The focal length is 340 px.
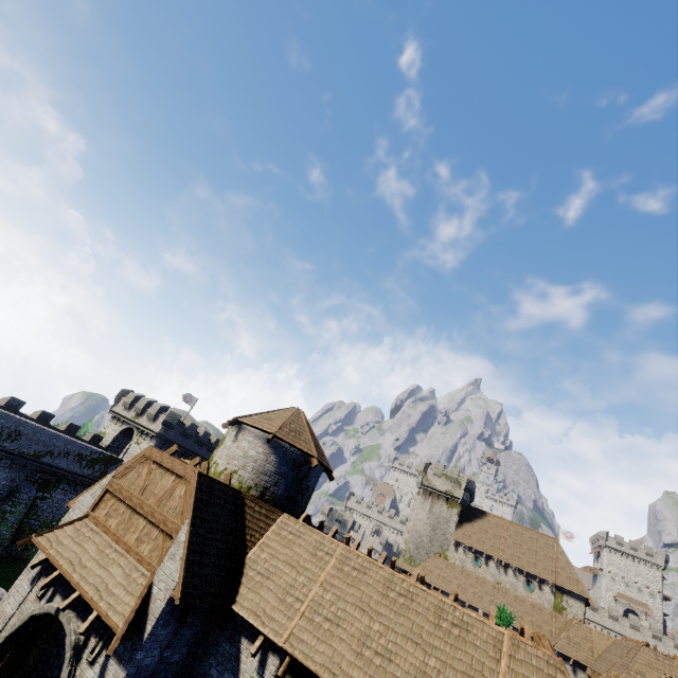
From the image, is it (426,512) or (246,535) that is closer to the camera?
(246,535)

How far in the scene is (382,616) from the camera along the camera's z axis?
1118 centimetres

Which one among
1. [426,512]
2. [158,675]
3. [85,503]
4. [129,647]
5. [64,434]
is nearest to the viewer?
[129,647]

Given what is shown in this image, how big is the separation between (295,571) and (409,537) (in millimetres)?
42015

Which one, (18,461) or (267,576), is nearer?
(267,576)

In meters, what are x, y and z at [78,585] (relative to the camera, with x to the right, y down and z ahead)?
(-7.97, 7.54, 10.38)

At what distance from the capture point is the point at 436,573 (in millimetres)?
42500

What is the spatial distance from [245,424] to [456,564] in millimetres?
42416

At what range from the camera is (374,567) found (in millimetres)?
12648

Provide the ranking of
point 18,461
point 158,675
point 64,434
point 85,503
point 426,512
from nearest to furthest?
point 158,675
point 85,503
point 18,461
point 64,434
point 426,512

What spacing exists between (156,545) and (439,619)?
31.5 feet

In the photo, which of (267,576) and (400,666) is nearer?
(400,666)

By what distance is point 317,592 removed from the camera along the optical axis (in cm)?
1193

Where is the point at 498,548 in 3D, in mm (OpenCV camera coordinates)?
(20855, 27368, 44344)

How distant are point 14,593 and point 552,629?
157 ft

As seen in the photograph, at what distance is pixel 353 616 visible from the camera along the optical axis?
11227 mm

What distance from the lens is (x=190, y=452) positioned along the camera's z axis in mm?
41062

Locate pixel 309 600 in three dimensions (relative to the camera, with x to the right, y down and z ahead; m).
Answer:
(-1.00, 9.00, 11.69)

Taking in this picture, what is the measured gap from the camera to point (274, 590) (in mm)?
12047

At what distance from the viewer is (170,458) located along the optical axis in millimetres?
13094

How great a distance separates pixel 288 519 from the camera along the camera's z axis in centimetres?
1473

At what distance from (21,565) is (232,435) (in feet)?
96.3

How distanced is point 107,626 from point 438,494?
155ft
